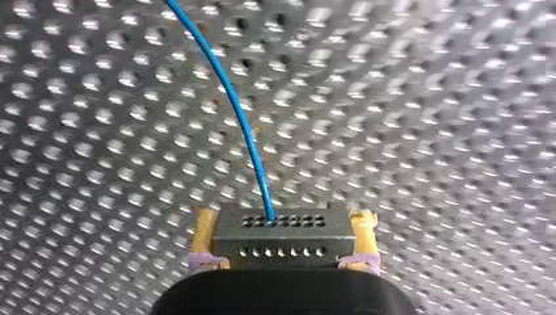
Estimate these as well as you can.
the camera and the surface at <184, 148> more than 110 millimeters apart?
Yes.
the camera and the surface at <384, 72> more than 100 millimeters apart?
Yes.
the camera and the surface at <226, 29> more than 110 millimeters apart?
Yes.
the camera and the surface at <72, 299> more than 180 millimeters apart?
Yes.
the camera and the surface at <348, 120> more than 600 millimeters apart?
No.
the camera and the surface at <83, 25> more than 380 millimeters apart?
No.
